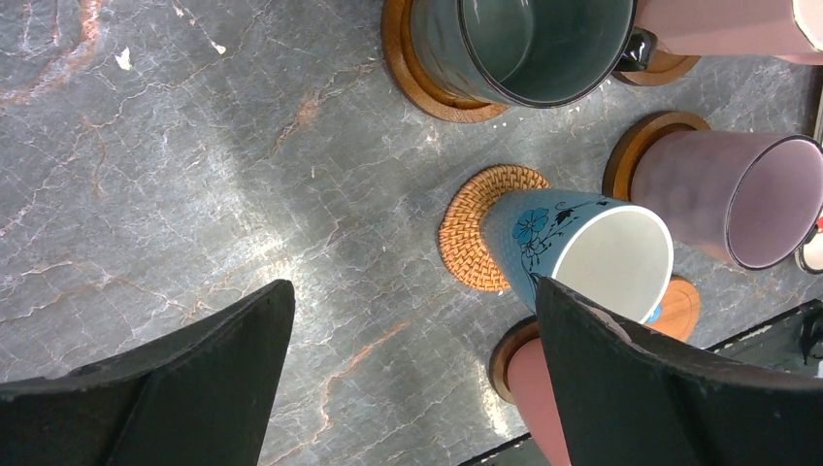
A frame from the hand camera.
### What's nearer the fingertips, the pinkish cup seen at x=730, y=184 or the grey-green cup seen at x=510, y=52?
the grey-green cup

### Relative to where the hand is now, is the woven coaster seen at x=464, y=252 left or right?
right

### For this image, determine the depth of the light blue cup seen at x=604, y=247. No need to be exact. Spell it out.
two hundred forty-seven millimetres

